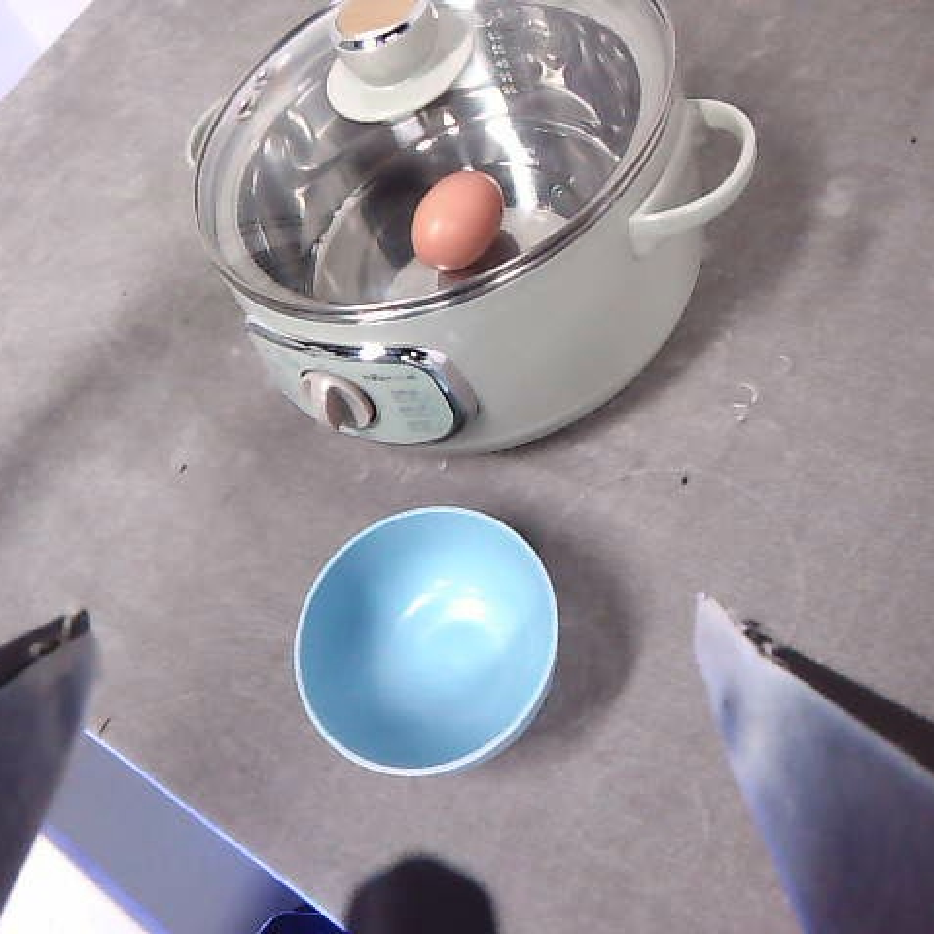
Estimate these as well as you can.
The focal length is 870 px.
Distance between end-effector fingertips and the bowl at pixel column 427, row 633? Answer in millimetres. Roughly is fine. Digits only. 298
Looking at the gripper, is the brown egg off to its left or its right? right
In camera terms, does the TCP go up or down to point at the pot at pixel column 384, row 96? up
Give the along-axis distance from the fingertip plane to the brown egg. Answer in millimetres. Roughly is fine. Digits only. 353
In which direction and by how much should the end effector translate sideways to align with the lid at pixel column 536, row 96? Answer in millimetres. Roughly is fine. 73 right
The pot — how far ahead of the fingertips along the approach axis? Answer in millimetres. Roughly is fine. Digits only. 314
how much left or right till im lined up with the pot
Answer in millimetres. Roughly is fine. 9 left
